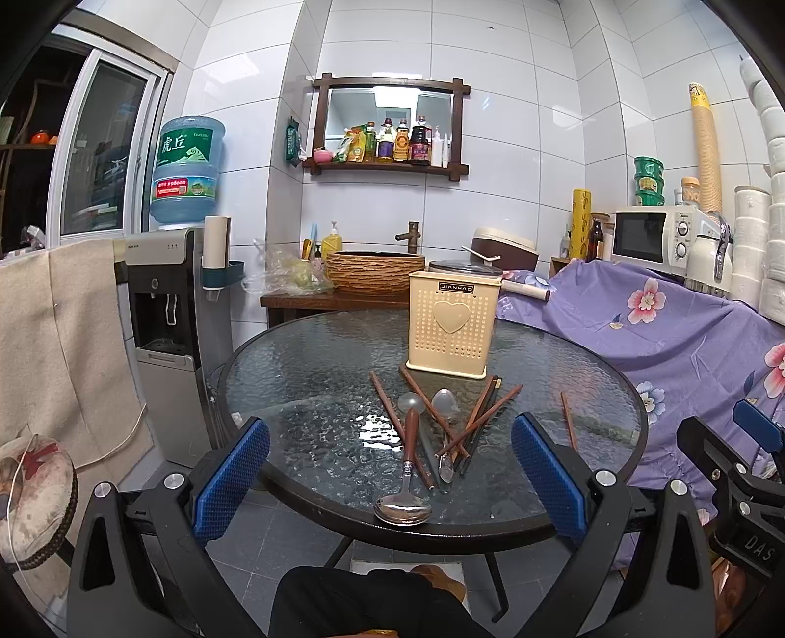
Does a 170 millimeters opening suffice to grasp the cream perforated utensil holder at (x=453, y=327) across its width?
Yep.

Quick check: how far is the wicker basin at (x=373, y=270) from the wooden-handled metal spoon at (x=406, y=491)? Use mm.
Around 843 millimeters, point to point.

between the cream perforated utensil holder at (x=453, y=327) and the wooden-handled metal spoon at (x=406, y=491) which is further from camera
The cream perforated utensil holder is more distant.

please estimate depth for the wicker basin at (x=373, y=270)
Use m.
Estimated at 1.008 meters.

